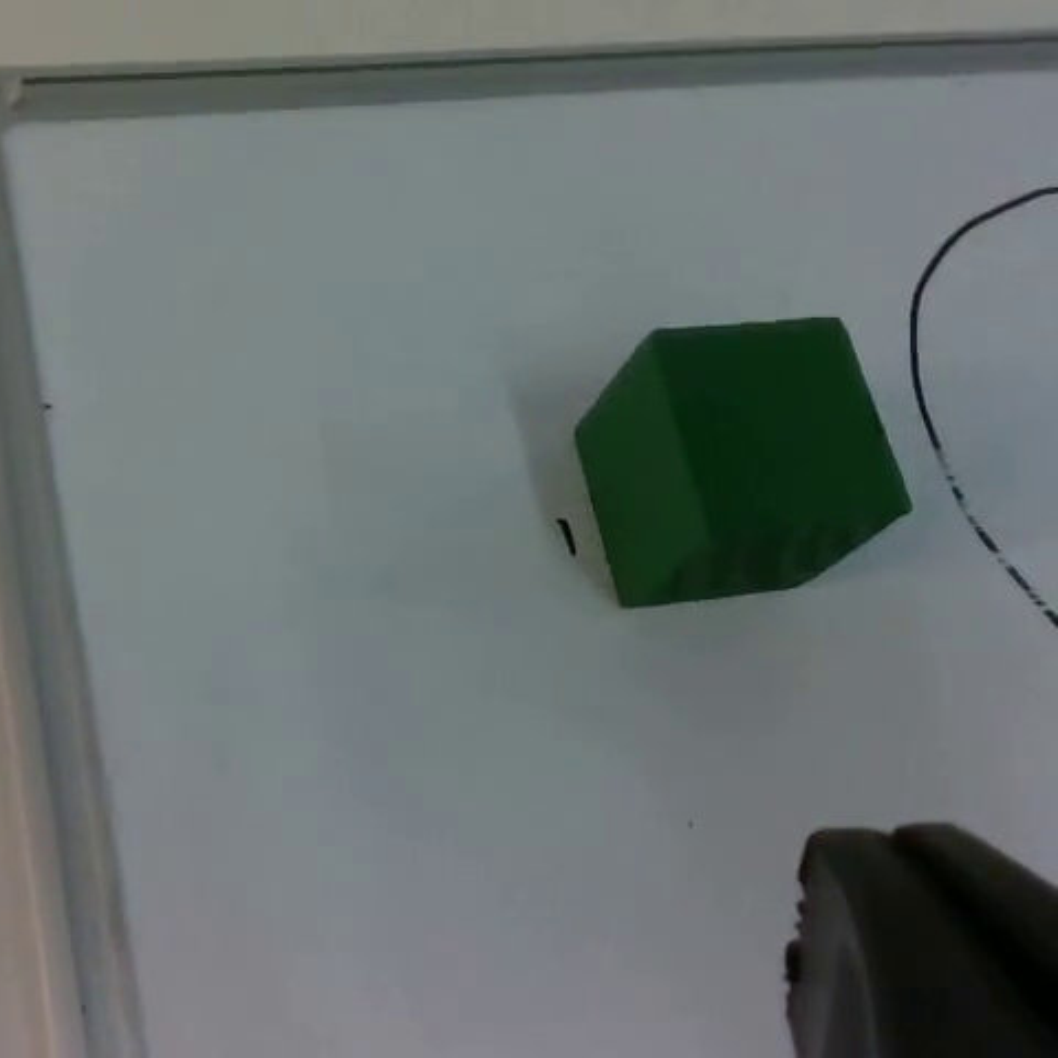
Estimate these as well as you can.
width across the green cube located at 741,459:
69 millimetres.
